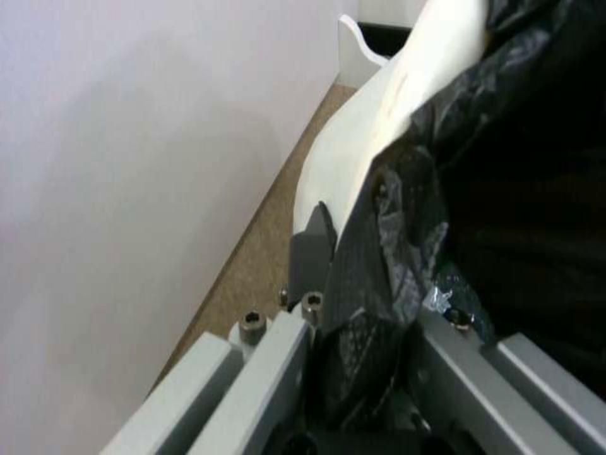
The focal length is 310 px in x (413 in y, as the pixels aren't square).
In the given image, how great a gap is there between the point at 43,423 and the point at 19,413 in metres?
0.022

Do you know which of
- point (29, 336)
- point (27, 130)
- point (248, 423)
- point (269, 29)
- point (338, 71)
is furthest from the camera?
point (338, 71)

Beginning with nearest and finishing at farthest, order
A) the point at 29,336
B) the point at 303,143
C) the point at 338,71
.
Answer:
the point at 29,336
the point at 303,143
the point at 338,71

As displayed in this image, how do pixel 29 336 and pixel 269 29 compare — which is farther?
pixel 269 29

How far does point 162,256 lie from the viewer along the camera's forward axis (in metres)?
0.332

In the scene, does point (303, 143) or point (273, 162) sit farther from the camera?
point (303, 143)

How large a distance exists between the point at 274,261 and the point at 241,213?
0.073 meters

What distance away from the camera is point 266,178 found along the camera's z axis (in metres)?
0.492

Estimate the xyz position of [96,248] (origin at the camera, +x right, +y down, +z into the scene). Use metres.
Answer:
(-0.178, 0.014, 0.265)

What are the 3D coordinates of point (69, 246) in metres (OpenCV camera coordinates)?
(-0.186, 0.012, 0.245)

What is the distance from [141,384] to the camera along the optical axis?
345 mm

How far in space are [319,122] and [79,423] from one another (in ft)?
1.615

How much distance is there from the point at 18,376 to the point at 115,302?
3.03 inches

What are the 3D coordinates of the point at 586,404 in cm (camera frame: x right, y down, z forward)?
(7.5, 3.6, 8.2)

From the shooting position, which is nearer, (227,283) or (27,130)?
(27,130)

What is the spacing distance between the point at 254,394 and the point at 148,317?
29.3 cm

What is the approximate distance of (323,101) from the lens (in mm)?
643

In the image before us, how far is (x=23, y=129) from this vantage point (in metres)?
0.203

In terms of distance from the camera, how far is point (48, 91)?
8.35 inches

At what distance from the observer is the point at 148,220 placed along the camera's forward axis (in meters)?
0.307

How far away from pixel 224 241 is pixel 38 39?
25.9 cm

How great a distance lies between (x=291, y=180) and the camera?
54.2 centimetres

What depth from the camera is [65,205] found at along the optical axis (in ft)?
0.775
